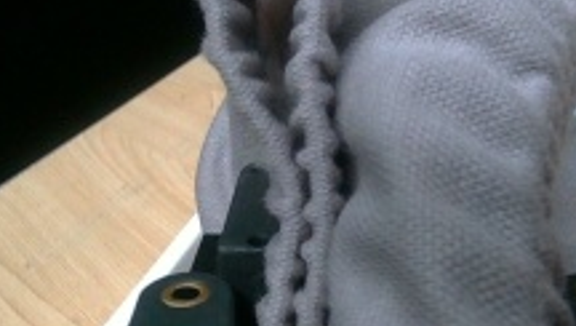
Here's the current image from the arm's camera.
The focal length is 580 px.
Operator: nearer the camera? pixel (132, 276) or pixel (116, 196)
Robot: Pixel (132, 276)
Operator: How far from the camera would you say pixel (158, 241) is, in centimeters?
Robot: 28.8 cm
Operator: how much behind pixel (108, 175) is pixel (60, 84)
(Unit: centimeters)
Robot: 81.2 cm
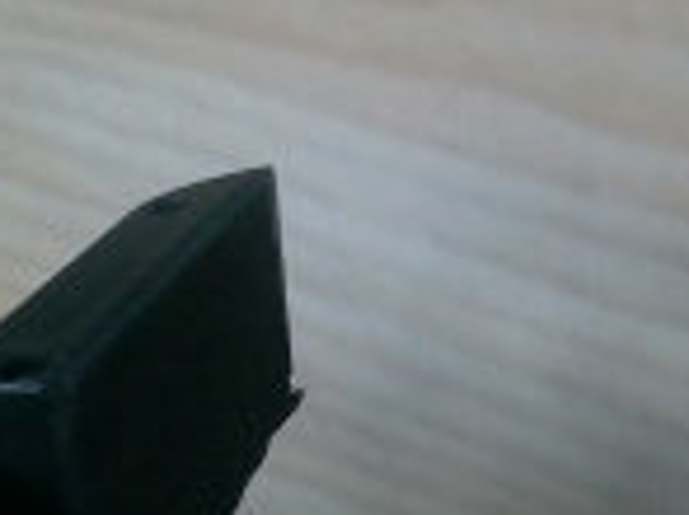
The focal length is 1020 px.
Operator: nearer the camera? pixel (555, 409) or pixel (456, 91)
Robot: Pixel (555, 409)
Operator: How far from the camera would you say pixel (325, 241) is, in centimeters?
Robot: 16.1 cm
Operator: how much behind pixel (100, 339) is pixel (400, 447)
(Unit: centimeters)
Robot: 7.1 cm
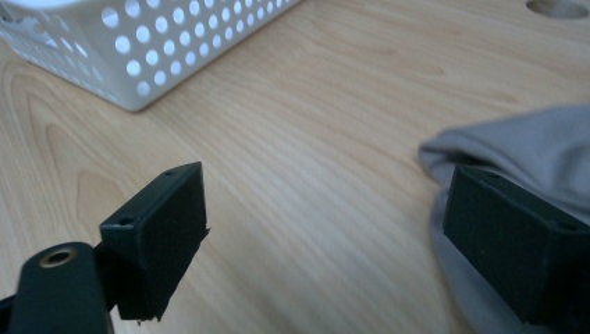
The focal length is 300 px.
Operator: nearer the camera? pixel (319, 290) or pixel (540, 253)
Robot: Pixel (540, 253)
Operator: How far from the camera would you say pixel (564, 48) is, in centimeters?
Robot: 23.2 cm
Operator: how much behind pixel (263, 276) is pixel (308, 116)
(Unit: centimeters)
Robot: 6.5 cm
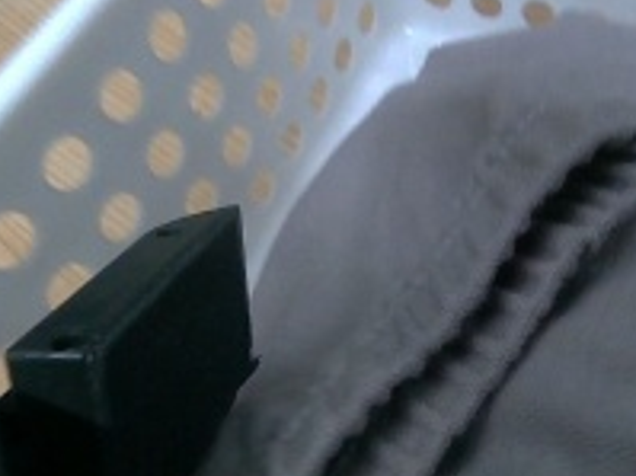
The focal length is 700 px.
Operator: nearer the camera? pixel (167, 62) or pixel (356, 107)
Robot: Pixel (167, 62)
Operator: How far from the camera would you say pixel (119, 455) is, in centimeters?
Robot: 7.0 cm
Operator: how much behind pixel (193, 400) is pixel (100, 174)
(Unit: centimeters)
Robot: 3.5 cm
